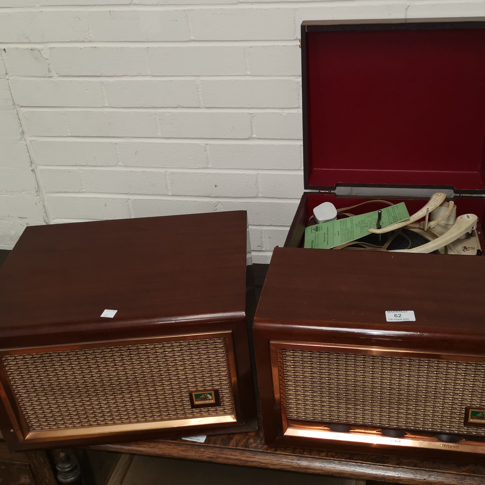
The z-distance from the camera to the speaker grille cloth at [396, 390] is 133.5 cm.
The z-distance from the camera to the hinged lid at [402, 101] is 167.9 cm.
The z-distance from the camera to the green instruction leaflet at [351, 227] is 163.0 cm.
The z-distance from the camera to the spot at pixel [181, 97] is 183.6 cm.
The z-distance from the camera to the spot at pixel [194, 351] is 138.3 cm.
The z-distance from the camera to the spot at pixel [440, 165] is 173.5 cm.
